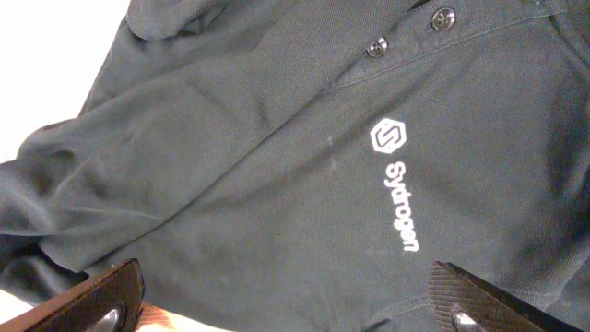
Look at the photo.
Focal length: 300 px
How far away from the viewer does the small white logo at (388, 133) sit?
roughly 19.4 cm
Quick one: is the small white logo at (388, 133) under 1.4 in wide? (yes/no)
yes
